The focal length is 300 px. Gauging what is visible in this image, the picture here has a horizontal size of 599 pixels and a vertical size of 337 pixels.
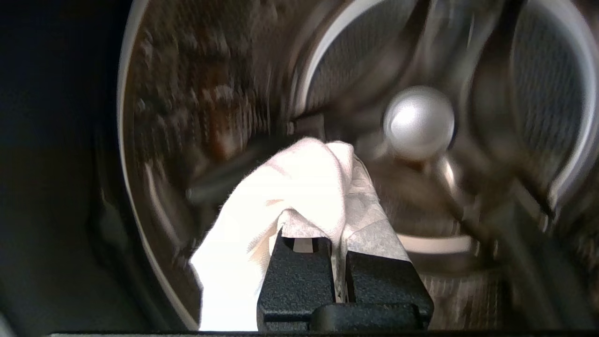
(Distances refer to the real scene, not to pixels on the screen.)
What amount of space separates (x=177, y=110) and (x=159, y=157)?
5.6cm

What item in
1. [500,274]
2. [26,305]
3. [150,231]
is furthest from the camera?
[500,274]

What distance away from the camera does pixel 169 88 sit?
313mm

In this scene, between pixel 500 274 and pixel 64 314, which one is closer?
pixel 64 314

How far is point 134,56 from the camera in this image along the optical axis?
0.255m

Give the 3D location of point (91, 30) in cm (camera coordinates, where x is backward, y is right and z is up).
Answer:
(-21.0, -14.5, 9.7)

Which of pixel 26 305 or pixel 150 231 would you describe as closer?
pixel 26 305

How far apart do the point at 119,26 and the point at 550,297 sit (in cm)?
52.3

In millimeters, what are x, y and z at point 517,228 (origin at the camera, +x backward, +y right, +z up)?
(-459, 340, -93)

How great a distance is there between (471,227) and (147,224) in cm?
52.8

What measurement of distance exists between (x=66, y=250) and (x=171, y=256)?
92 mm

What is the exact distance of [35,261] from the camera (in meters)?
0.215

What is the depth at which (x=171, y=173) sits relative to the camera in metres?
0.350

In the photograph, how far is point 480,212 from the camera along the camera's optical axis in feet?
1.741

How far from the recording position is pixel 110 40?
0.745 feet

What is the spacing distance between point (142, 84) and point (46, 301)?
0.621 ft

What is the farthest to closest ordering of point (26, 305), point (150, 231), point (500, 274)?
point (500, 274) → point (150, 231) → point (26, 305)

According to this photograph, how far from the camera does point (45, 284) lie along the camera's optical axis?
218 millimetres

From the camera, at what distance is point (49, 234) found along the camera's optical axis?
224 mm

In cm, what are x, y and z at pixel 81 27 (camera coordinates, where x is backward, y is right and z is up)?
(-20.2, -14.6, 9.5)

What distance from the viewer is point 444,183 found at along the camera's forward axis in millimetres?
559

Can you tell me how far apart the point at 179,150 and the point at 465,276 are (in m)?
0.505
